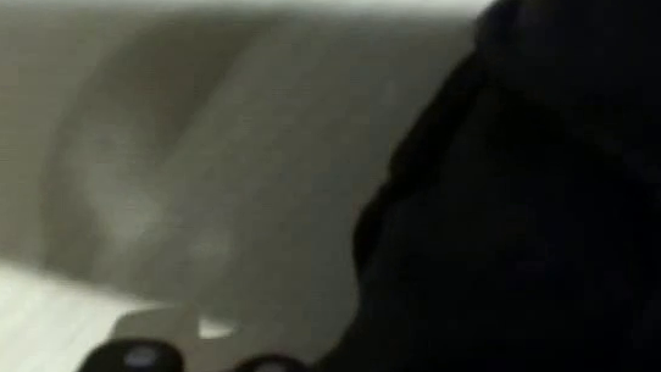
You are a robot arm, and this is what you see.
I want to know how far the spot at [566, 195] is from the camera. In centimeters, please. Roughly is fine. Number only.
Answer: 12
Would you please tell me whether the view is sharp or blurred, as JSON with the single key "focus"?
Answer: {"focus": "blurred"}
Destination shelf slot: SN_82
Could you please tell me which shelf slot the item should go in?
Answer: SN_82
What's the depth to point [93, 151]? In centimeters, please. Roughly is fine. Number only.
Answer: 14
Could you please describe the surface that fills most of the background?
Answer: A plain greyish surface
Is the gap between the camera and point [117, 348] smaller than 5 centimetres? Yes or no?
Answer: No
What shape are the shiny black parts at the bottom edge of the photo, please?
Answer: They look rounded, like smooth knobs.
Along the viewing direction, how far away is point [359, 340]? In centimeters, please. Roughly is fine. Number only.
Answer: 13
